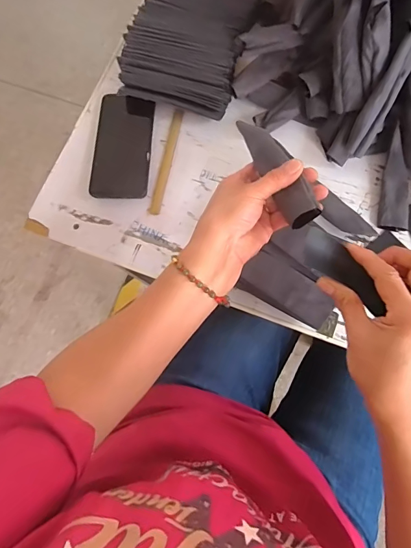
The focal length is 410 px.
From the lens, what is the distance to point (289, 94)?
54.6cm

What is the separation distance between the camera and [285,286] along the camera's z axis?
0.482m

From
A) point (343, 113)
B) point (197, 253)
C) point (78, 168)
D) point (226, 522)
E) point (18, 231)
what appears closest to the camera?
point (226, 522)

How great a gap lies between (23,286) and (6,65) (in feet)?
3.371

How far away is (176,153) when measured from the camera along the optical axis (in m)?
0.585

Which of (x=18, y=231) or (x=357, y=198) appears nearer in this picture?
(x=357, y=198)

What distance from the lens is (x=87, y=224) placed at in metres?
0.582

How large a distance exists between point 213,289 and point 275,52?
1.267ft

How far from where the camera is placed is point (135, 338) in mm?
375

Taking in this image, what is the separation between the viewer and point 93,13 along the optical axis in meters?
1.912

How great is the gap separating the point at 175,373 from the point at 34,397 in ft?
0.772

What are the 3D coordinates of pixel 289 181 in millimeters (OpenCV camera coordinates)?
(83, -91, 381)

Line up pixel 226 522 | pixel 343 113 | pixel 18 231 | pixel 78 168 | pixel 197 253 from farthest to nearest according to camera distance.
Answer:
pixel 18 231 → pixel 78 168 → pixel 343 113 → pixel 197 253 → pixel 226 522

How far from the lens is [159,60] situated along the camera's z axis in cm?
56.6

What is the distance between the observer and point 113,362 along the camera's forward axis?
0.377m

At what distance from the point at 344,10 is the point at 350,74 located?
74 millimetres

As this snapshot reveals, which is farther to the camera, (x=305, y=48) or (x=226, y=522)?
(x=305, y=48)

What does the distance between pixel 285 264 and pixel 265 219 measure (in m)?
0.085

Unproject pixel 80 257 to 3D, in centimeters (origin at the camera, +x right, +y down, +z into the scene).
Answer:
(-40.8, -6.5, 141.8)

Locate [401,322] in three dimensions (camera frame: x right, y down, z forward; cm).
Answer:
(15.0, 3.6, 29.6)

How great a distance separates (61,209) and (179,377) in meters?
0.283

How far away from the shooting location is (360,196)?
531 mm

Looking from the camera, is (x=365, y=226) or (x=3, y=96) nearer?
(x=365, y=226)
